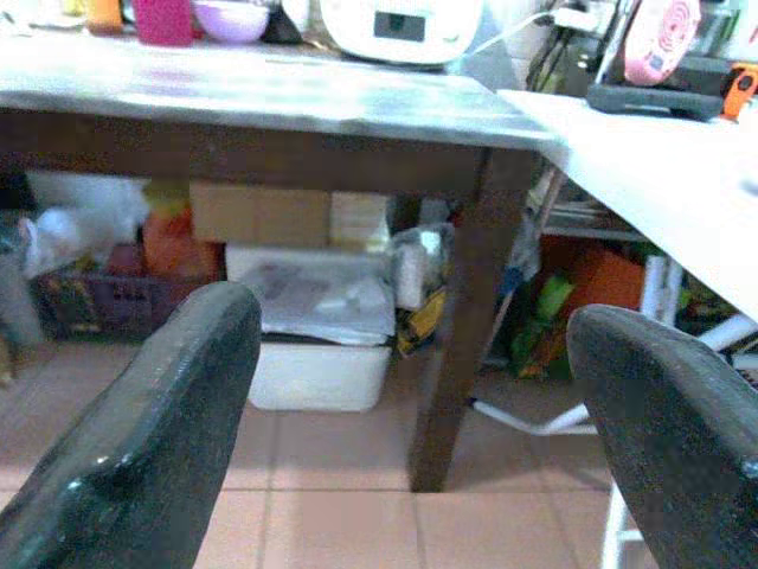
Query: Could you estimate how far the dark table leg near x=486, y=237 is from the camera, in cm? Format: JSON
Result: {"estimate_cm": 63.5}
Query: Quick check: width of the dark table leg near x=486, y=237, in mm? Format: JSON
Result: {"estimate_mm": 70}
